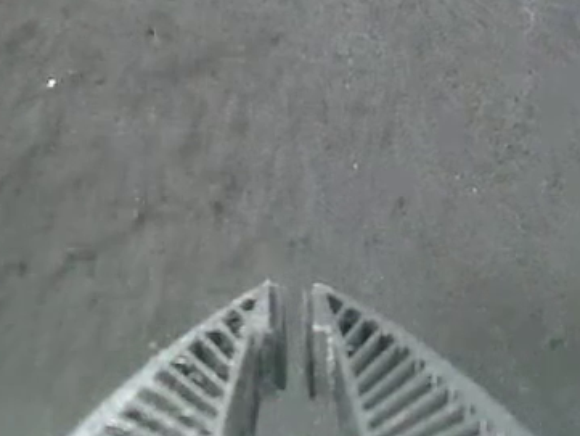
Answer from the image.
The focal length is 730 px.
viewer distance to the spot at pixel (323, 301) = 0.126 m
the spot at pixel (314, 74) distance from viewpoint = 0.198 m
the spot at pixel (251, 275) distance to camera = 0.182 m
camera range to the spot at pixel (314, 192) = 0.188 m
